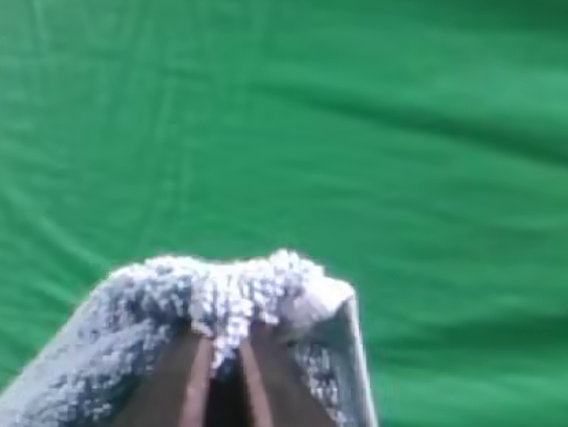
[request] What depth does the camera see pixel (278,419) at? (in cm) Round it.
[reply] Around 9 cm.
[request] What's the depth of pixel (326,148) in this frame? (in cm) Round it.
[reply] Around 38 cm.
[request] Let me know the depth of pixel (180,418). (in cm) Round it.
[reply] Around 9 cm.
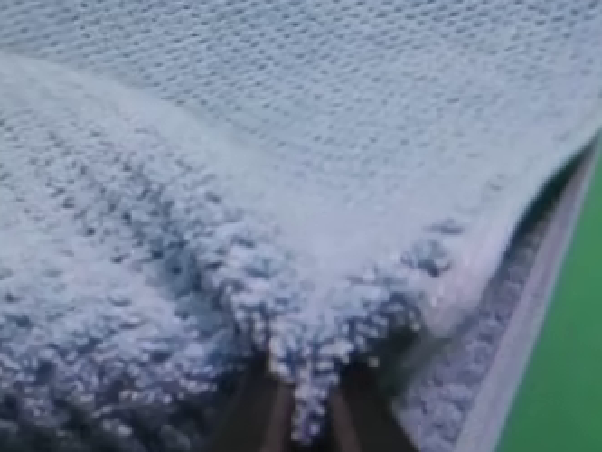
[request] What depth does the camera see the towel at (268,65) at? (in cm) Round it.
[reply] Around 35 cm.
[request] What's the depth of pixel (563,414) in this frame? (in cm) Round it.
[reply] Around 32 cm.
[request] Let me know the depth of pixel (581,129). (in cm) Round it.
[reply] Around 32 cm.
